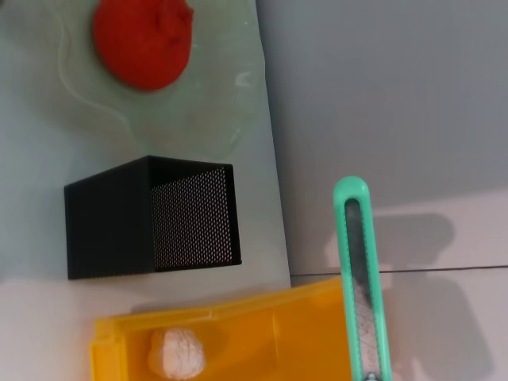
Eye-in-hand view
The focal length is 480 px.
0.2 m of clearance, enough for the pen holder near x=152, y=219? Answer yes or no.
yes
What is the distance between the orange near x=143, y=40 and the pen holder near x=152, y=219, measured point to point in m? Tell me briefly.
Roughly 0.161 m in a straight line.
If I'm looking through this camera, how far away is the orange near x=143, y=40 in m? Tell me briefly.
I'd say 0.373 m.
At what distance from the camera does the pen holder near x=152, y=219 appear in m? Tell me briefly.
0.286 m, roughly.
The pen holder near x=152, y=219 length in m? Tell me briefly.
Looks like 0.127 m.
